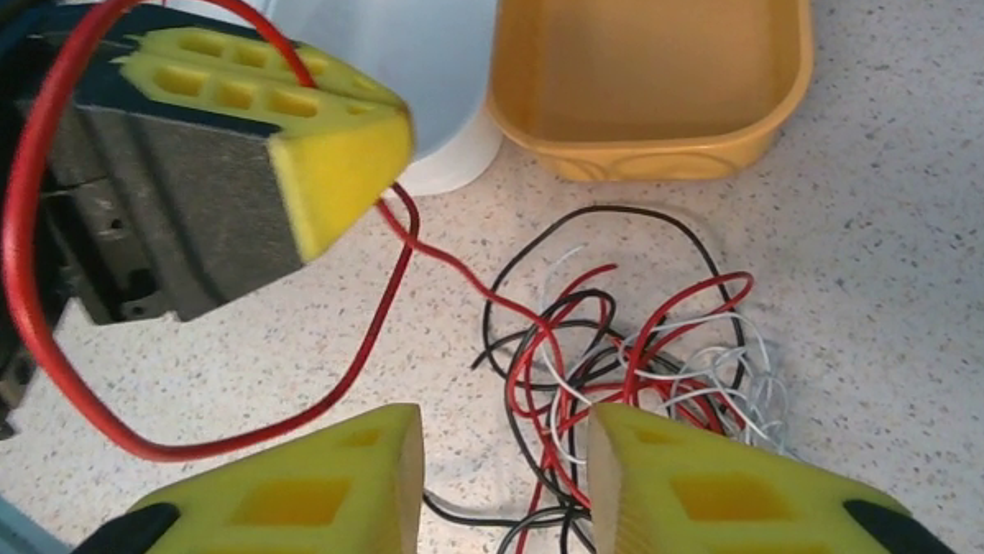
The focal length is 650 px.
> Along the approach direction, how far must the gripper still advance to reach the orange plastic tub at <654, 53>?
roughly 33 cm
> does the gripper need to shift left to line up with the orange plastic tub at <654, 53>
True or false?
false
